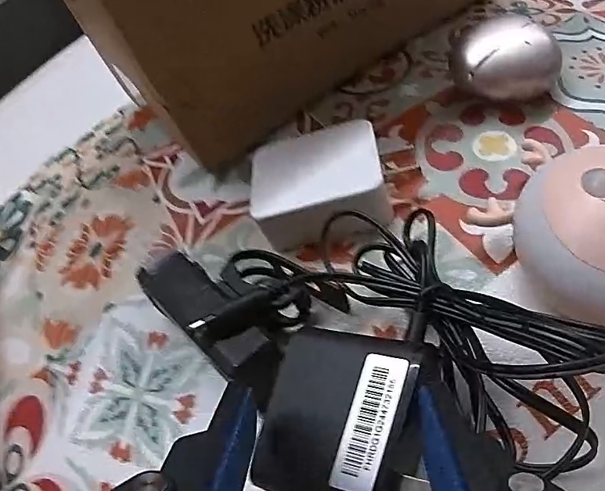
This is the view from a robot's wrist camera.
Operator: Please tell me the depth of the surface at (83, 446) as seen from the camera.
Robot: 17.4 cm
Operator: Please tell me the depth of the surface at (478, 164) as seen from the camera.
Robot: 19.2 cm
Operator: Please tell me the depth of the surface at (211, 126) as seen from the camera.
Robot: 22.0 cm
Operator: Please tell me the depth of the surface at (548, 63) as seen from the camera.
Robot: 19.1 cm
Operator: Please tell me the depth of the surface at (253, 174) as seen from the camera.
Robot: 20.0 cm
